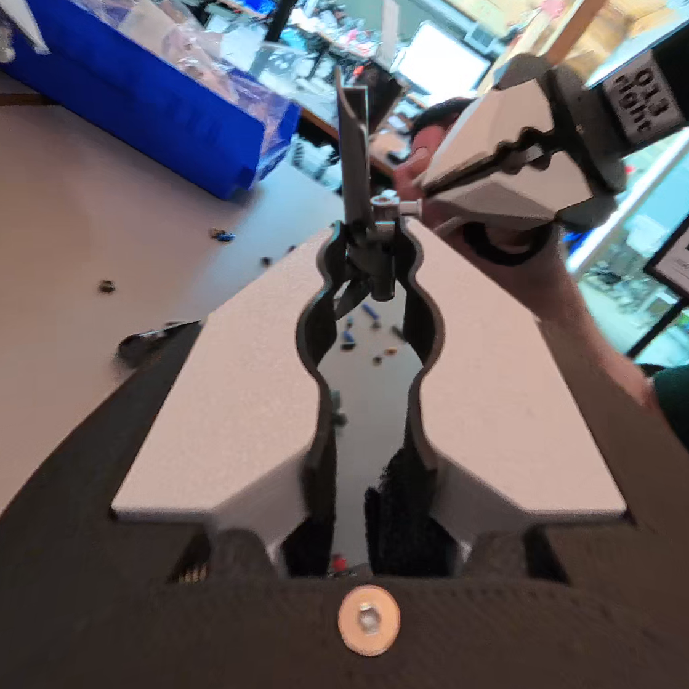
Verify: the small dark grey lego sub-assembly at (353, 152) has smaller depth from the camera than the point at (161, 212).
Yes
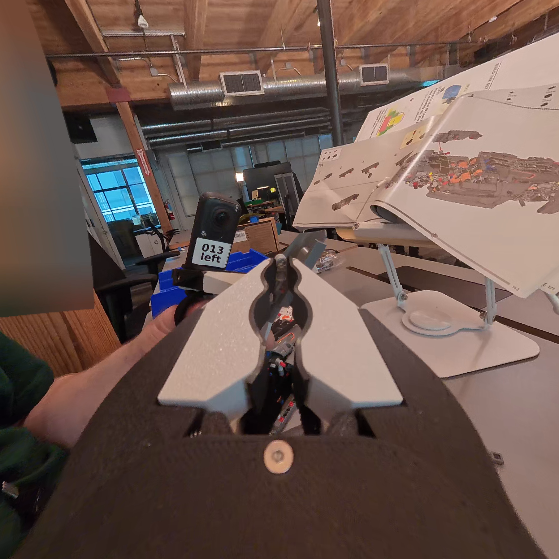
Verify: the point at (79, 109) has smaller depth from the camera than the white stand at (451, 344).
No
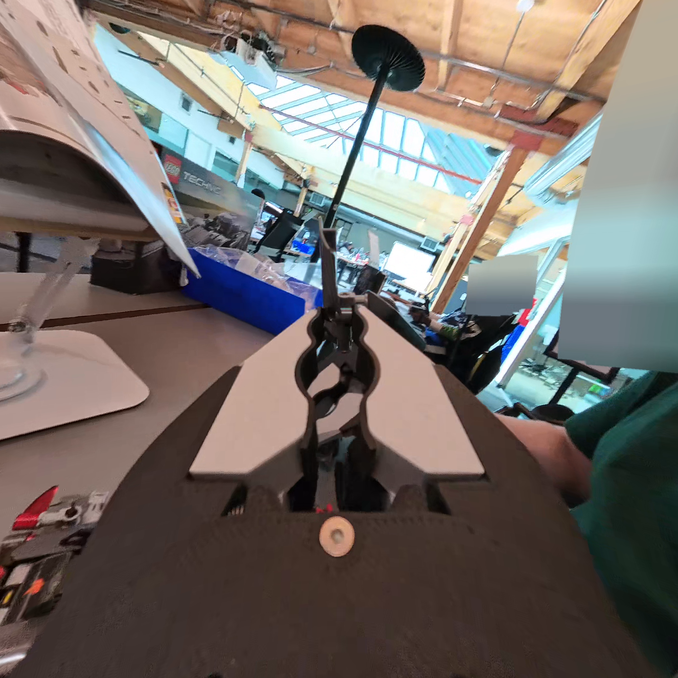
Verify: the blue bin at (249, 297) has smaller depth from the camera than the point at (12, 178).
No
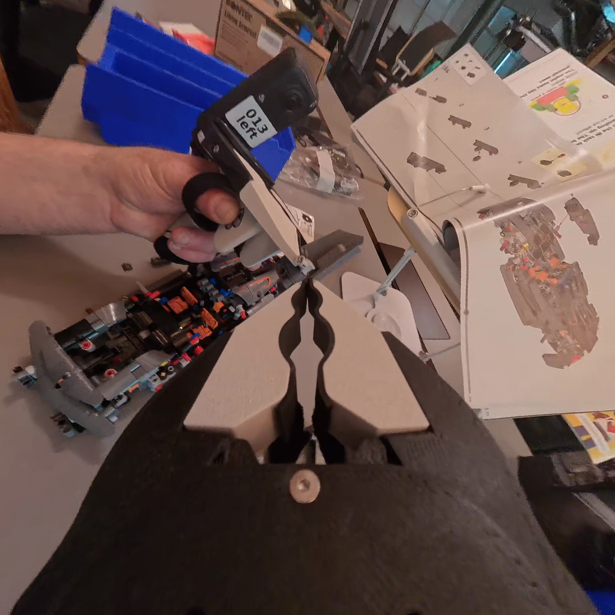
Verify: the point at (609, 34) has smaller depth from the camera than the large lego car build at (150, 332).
No
